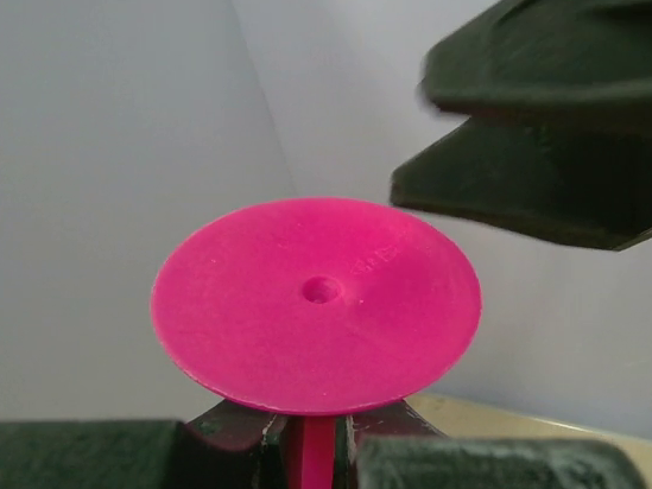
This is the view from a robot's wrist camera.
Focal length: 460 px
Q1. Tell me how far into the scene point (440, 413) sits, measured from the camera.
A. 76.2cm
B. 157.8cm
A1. A.

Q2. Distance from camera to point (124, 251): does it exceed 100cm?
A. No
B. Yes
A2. A.

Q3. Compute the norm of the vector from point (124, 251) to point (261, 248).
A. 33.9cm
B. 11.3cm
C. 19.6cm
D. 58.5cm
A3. D.

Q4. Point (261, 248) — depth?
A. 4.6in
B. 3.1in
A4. A.

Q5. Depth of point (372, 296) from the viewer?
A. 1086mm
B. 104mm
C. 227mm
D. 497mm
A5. B.

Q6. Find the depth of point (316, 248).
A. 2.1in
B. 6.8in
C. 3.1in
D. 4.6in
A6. D.

